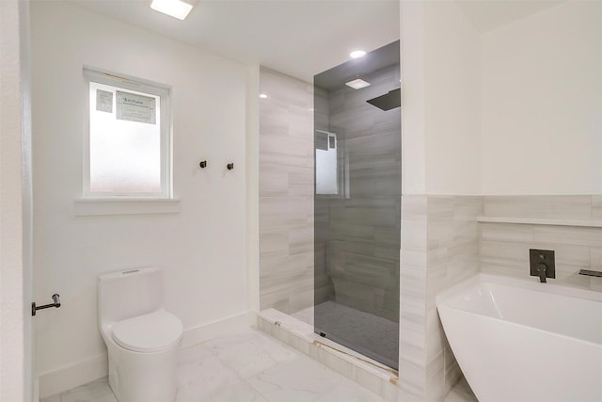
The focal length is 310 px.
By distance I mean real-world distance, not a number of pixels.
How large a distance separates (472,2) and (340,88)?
1.19 m

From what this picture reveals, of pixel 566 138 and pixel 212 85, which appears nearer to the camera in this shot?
pixel 566 138

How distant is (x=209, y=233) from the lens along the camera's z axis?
2635 mm

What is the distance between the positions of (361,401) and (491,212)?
1624 millimetres

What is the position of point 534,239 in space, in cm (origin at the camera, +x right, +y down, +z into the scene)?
(159, 26, 210)

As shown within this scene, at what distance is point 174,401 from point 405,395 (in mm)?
1360

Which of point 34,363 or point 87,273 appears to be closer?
point 34,363

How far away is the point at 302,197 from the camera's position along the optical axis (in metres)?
3.24

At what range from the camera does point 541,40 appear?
2.09 meters

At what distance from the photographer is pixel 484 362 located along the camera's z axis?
1623 millimetres

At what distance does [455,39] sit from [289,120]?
5.26 ft

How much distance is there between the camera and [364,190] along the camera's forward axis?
108 inches

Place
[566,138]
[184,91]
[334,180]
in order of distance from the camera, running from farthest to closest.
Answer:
[334,180], [184,91], [566,138]

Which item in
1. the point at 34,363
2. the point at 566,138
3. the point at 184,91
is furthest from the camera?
the point at 184,91

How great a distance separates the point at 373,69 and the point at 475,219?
1.45m

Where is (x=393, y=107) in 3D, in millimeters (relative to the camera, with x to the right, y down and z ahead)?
(694, -698, 2307)

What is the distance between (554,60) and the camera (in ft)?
6.72

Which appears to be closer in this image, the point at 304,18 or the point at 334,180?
the point at 304,18

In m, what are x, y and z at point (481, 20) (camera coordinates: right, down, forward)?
(1.27, -1.28, 2.18)

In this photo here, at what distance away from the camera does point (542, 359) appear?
1.43 m

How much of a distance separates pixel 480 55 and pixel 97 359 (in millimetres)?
3491

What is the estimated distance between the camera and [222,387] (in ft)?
6.48

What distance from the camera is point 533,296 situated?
6.63 ft
